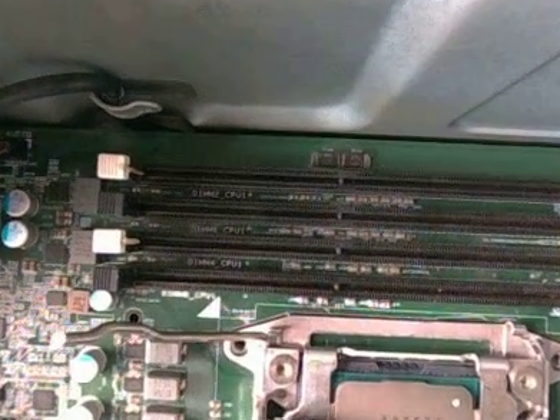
### Distance of the surface at (121,359) from camera < 100 millimeters? Yes or no?
No

### From this vantage point, how far off is the surface at (550,161), in mm? A rough figure will do.
170 millimeters

### Is the surface at (267,83) farther from the camera than the surface at (75,171), or is it the other way around?
The surface at (75,171)

### which is nearer, the surface at (404,112) or the surface at (88,53)
The surface at (88,53)

### Find the distance between the surface at (484,316) and the camera. I need it in mm. A rough figure will do.
168 millimeters

